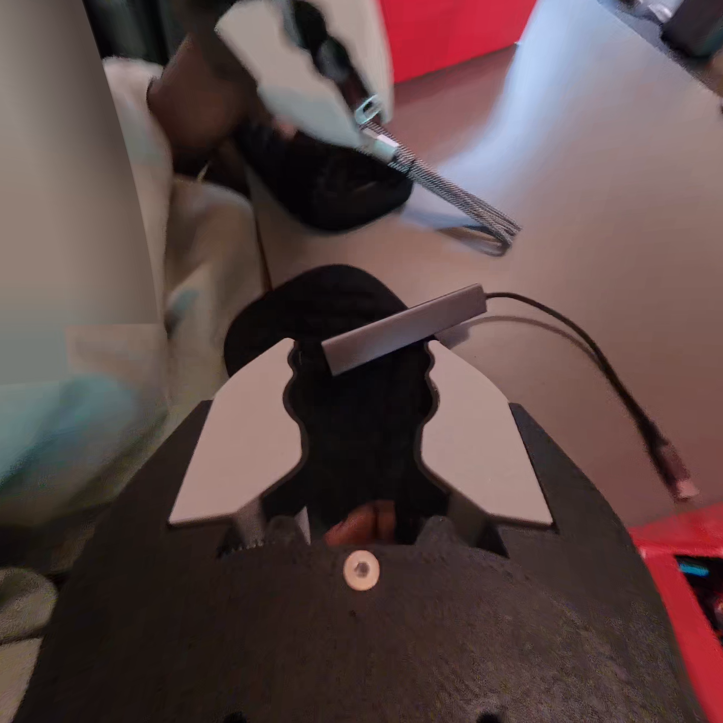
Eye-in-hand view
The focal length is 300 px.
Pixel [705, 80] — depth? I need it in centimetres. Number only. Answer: 38.8
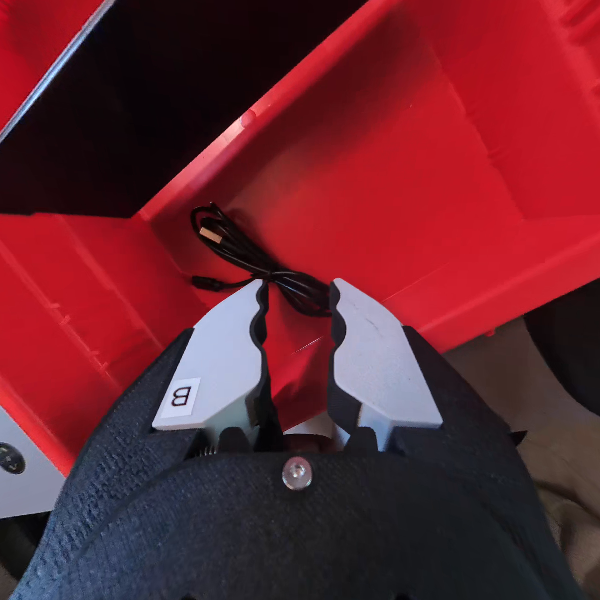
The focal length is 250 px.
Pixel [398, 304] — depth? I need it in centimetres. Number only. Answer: 13.8
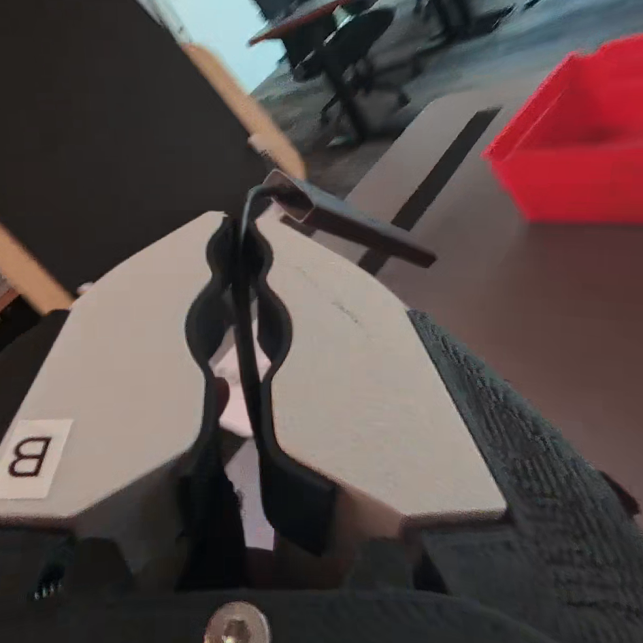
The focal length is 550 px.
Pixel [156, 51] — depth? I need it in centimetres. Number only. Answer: 56.9
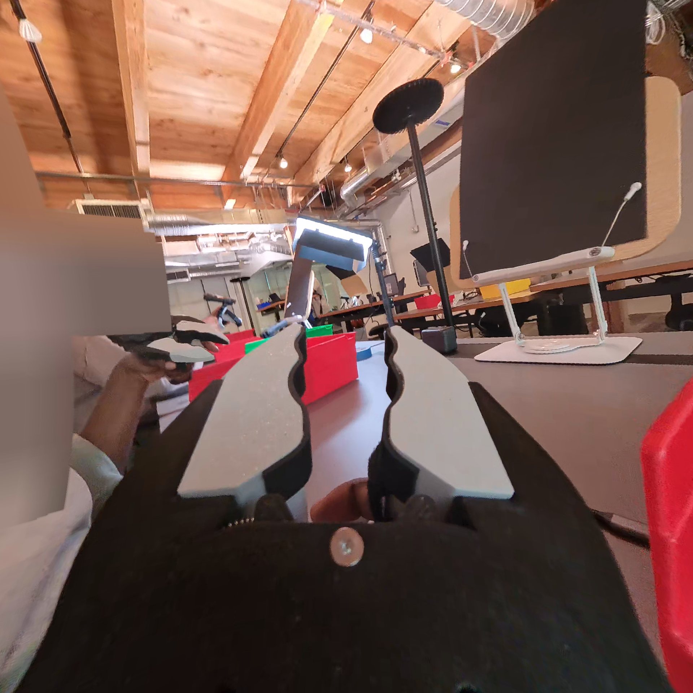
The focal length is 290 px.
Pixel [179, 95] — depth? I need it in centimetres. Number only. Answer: 309.6
